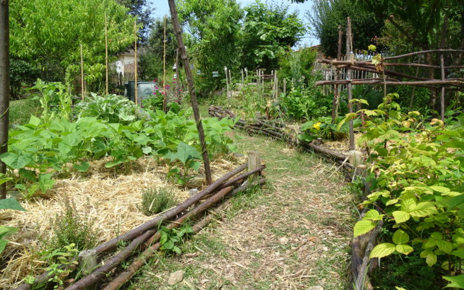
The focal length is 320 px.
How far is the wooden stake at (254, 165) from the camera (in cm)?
360.5
